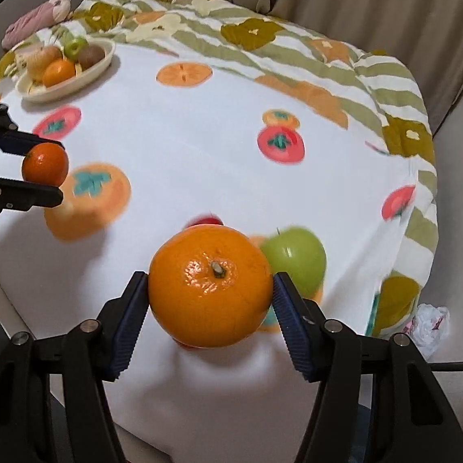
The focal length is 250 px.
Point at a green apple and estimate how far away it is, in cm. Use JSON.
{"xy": [294, 251], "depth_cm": 15.5}
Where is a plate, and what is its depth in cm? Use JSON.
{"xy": [40, 94], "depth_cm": 27.0}
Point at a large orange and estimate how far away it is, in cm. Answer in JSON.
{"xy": [211, 284], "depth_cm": 9.3}
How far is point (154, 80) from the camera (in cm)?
32.3
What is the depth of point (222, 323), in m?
0.091
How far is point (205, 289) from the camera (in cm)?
9.2
